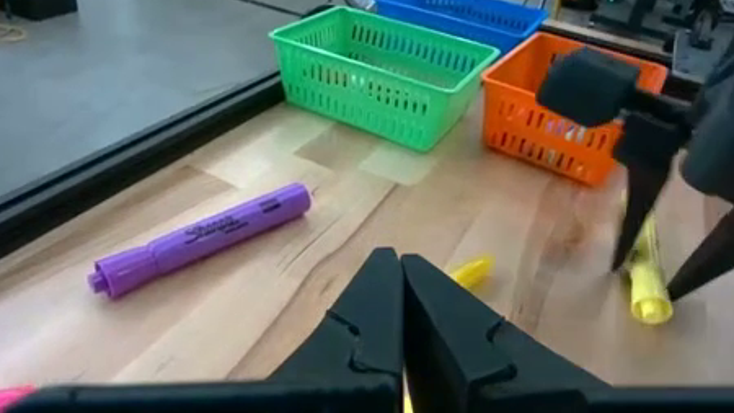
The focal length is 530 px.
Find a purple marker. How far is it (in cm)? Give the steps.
Position in the image: (203, 239)
Edges: (89, 287), (307, 190)
Span in the image = sqrt((307 - 89)^2 + (287 - 190)^2) = 239 px
True span: about 12.0 cm
Depth = focal length * true span / span in the image = 530 * 12.0 / 239 = 26.6 cm
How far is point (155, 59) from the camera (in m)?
2.438
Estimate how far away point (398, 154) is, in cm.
38.0
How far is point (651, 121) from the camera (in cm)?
25.0
